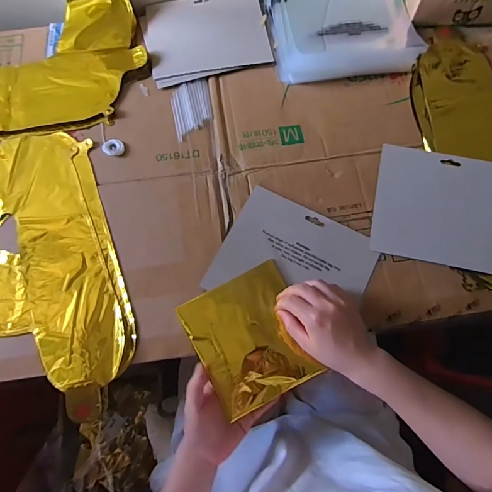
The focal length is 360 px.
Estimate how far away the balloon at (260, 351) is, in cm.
45.4
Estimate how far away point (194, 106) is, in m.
0.563
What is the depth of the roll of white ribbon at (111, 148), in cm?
53.2
